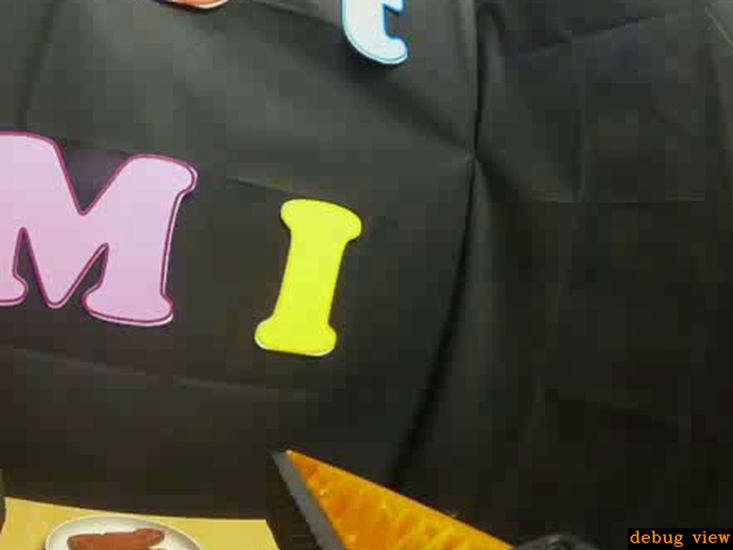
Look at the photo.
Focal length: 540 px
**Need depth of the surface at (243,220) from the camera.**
Depth: 33.8 inches.

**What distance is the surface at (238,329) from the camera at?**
Roughly 33.9 inches.

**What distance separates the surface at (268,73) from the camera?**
It's about 34.8 inches away.

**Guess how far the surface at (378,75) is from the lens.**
The surface at (378,75) sits about 39.6 inches away.

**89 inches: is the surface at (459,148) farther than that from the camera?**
No

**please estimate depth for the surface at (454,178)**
It's about 42.9 inches away.

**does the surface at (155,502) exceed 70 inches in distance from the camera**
No

